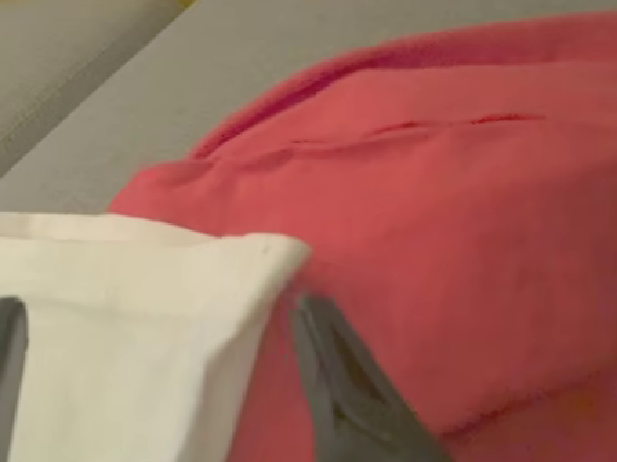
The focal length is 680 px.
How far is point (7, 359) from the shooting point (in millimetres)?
84

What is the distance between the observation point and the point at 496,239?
0.126 m

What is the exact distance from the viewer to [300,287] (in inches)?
5.00

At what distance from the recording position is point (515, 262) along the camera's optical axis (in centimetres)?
12.5

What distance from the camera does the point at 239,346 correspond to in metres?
0.116

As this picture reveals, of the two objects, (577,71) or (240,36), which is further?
(240,36)

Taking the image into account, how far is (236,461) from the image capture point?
11.7 centimetres

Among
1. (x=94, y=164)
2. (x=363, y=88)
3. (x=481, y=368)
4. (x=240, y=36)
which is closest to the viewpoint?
(x=481, y=368)

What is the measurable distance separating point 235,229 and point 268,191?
0.43 inches

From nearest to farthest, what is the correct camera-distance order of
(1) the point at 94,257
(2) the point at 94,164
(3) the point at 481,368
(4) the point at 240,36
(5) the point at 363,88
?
(3) the point at 481,368 → (1) the point at 94,257 → (5) the point at 363,88 → (2) the point at 94,164 → (4) the point at 240,36

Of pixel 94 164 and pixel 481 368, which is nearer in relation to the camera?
pixel 481 368

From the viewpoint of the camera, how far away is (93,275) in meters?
0.139

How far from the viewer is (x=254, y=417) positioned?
11.9cm

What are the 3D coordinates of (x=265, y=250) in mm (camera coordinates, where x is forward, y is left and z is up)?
(122, 8, -3)

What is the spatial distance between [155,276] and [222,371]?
0.028 m

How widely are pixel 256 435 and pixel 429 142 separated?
68mm

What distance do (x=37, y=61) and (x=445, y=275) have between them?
1.800 feet

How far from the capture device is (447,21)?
30.8cm

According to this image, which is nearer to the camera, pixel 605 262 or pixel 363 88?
pixel 605 262

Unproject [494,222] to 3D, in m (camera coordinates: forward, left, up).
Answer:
(0.127, -0.031, 0.001)

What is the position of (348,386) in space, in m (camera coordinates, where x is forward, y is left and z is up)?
(0.086, -0.005, -0.019)

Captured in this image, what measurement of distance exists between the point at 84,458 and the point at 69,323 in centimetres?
3.0

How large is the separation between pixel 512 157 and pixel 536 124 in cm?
1.4
